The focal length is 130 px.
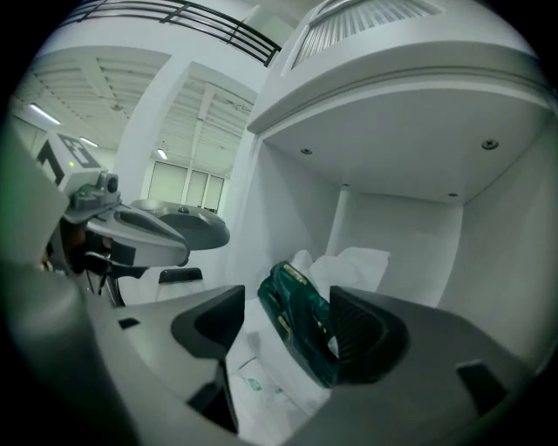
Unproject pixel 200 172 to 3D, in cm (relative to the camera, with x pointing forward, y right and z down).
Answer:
(519.0, -363.9, -219.8)

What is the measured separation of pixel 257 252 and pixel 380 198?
10.32 inches

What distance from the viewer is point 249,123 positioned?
5.97 inches

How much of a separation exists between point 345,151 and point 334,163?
0.038 m

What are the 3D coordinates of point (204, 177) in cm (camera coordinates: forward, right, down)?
(534.1, -348.3, -202.4)

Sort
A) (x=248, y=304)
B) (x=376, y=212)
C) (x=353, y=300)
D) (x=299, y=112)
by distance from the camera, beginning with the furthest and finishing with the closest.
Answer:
(x=376, y=212) > (x=248, y=304) > (x=299, y=112) > (x=353, y=300)

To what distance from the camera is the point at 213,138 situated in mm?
2530

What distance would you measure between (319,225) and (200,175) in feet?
21.468

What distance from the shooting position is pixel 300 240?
232 millimetres

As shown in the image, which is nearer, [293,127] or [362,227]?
[293,127]

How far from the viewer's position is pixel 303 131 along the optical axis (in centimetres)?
11.6

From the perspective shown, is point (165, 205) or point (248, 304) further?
point (165, 205)

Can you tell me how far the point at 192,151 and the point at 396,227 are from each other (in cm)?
470.3

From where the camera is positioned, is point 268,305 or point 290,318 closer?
point 290,318

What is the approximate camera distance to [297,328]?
0.347 feet

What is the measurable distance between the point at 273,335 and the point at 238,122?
2.743 meters

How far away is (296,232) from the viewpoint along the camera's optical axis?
0.220 meters

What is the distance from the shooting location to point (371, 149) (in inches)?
4.34

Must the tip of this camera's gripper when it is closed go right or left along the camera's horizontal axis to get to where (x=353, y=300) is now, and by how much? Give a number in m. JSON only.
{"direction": "right", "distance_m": 0.047}

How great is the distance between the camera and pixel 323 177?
0.774 ft

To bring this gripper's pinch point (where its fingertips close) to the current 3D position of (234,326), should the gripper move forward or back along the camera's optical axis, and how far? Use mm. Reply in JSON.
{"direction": "back", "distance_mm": 36}

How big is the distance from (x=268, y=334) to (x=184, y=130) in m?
3.567

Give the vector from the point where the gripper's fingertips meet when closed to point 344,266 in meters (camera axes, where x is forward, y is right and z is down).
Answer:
(0.014, 0.071, -0.009)

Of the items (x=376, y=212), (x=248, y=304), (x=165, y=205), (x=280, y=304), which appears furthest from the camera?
(x=165, y=205)

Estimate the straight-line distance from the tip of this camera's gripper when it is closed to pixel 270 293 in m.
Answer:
0.069

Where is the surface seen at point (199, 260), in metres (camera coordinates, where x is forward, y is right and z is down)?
(0.455, -0.319, 0.150)

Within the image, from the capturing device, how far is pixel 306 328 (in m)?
0.102
